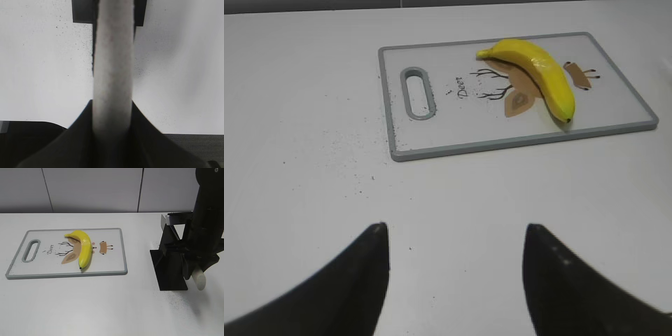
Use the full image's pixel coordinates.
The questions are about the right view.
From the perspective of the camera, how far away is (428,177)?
1.304 feet

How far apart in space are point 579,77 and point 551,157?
0.522ft

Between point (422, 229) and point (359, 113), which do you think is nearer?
point (422, 229)

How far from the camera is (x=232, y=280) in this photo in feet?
1.050

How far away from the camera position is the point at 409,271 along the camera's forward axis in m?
0.329

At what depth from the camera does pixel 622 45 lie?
0.566 meters

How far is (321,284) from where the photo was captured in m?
0.079

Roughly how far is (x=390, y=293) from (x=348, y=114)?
24.4 centimetres

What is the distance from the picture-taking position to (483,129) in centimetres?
43.9

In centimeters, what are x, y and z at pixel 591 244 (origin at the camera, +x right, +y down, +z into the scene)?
(14.3, 8.8, 35.1)

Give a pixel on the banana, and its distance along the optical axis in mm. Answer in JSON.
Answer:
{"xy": [538, 70], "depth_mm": 472}

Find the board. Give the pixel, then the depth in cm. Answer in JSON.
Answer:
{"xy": [434, 151], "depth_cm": 41.5}

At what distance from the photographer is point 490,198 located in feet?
1.254

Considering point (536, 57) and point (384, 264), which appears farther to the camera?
point (536, 57)

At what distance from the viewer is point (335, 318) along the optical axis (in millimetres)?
70

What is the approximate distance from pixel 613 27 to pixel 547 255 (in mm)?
618

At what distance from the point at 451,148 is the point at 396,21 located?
0.304m

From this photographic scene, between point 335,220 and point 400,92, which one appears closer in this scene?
point 335,220

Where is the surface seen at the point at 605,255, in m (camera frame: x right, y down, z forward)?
(0.155, 0.097, 0.345)
